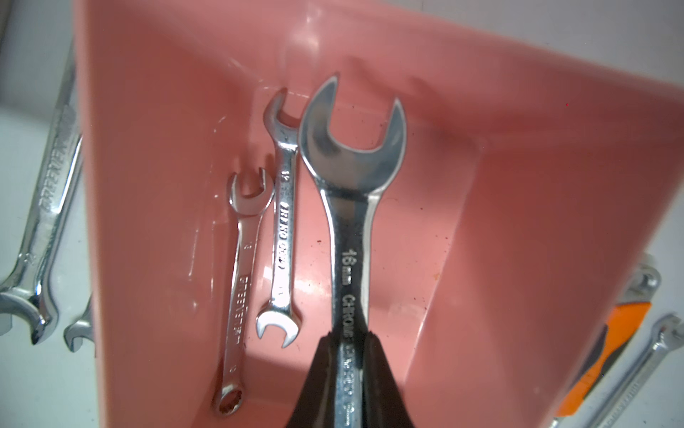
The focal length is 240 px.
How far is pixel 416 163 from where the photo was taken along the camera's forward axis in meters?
0.14

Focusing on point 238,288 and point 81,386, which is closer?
point 238,288

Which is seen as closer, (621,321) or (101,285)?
(101,285)

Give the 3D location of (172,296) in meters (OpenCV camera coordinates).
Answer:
(-0.080, 0.037, 0.114)

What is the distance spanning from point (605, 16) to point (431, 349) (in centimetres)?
20.4

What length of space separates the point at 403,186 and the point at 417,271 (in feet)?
0.18

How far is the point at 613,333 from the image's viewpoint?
161mm

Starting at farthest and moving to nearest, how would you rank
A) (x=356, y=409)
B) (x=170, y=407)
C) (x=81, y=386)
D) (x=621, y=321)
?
(x=81, y=386) > (x=621, y=321) > (x=170, y=407) > (x=356, y=409)

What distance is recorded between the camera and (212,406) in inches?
6.61

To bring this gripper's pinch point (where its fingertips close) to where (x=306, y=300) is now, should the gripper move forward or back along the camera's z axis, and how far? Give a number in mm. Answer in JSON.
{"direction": "forward", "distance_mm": 71}

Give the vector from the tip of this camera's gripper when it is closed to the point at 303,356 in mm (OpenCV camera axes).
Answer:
(-29, 49, 83)

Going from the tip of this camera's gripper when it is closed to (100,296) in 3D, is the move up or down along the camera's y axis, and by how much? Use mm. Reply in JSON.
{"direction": "up", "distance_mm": 25}

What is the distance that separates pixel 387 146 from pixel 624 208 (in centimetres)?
7.5

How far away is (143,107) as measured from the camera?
77 mm

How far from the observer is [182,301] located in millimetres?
121

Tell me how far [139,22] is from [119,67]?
1.4 cm

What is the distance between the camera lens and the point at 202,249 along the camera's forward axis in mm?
127

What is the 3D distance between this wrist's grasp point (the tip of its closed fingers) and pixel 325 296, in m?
0.07

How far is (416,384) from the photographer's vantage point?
164 mm

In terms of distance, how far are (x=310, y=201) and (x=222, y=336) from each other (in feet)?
0.35

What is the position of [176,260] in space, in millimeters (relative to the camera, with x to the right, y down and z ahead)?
(-76, 21, 111)

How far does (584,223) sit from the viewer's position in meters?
0.08

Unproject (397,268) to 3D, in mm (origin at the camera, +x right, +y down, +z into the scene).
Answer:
(38, 35, 162)

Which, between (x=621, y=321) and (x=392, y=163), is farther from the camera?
(x=621, y=321)

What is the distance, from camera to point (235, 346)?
168 millimetres

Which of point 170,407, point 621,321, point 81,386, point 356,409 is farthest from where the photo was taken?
point 81,386
